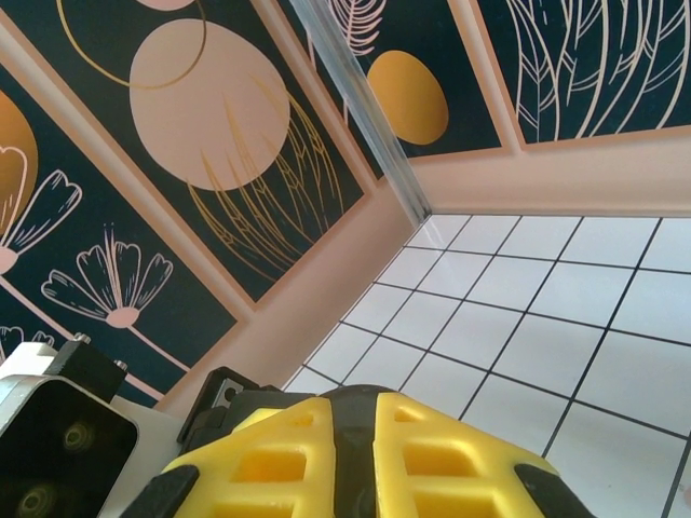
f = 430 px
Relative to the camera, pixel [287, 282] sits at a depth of 76.8 cm.
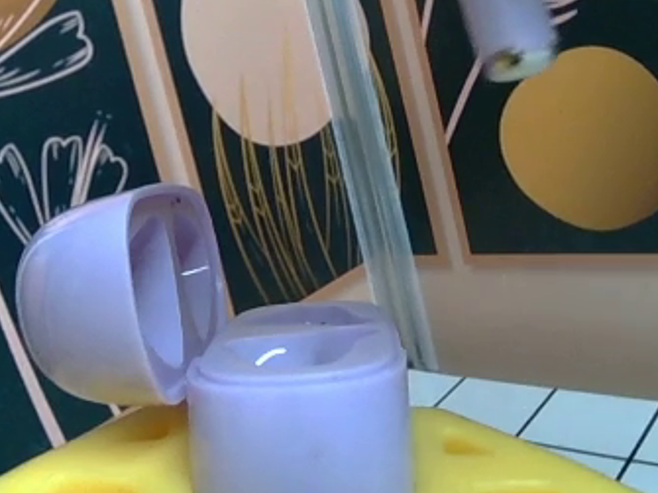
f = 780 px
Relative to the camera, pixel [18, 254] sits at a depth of 59.9 cm.
